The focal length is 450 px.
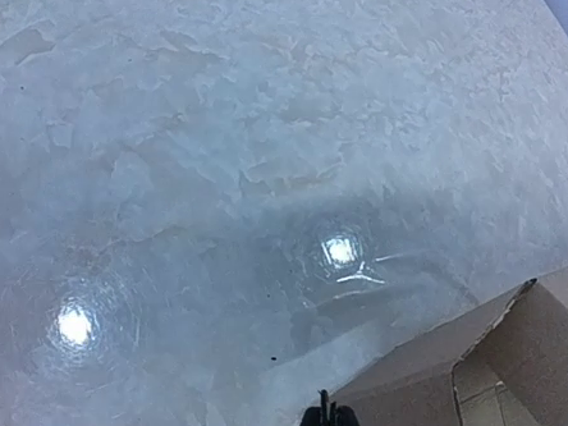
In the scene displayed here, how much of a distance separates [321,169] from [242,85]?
8.4 centimetres

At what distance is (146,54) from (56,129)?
8.6 cm

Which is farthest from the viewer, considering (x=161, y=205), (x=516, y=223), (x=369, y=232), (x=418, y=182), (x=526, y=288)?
(x=516, y=223)

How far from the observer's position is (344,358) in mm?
269

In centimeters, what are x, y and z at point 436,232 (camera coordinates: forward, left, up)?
(33.4, -11.7, -1.5)

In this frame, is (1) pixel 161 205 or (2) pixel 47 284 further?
(1) pixel 161 205

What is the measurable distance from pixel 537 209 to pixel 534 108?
147 mm

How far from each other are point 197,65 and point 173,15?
5.1cm

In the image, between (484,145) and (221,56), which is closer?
(221,56)

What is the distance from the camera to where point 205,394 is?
0.231 m

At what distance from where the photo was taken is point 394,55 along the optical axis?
1.300 feet

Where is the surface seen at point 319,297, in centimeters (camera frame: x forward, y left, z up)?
(27.8, -2.2, -5.3)

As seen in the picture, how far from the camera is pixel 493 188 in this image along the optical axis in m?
0.380

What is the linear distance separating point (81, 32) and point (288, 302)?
0.232m

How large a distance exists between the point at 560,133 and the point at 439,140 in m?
0.227

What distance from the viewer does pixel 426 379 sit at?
15.7 cm

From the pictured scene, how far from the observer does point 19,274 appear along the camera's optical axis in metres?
0.216

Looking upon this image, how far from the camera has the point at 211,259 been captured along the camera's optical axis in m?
0.262

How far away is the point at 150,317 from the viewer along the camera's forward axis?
235mm

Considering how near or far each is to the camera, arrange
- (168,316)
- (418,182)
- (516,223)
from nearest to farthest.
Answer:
(168,316)
(418,182)
(516,223)

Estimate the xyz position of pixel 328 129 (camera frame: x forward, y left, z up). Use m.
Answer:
(0.330, -0.032, 0.062)

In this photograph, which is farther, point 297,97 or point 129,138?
point 297,97

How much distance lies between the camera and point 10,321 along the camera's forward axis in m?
0.205
